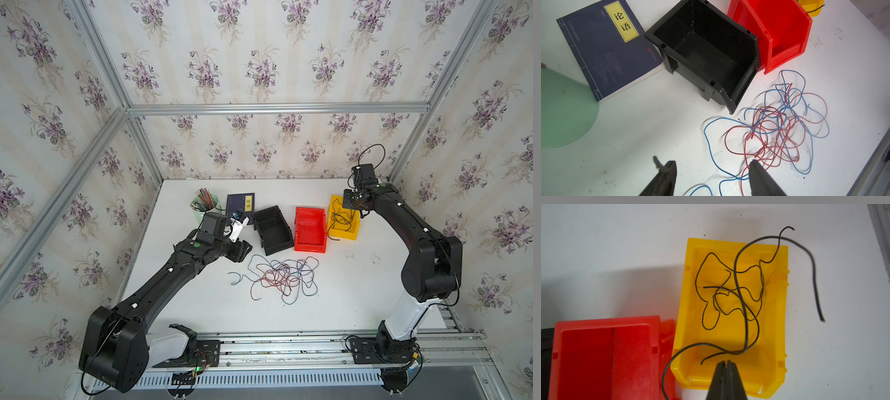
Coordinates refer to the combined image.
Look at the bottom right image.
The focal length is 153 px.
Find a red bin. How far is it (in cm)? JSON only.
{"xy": [603, 360], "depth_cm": 21.8}
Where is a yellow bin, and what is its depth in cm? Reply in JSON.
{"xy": [775, 337], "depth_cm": 16.9}
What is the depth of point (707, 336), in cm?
23.9
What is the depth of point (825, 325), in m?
0.242
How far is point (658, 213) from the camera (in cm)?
27.3
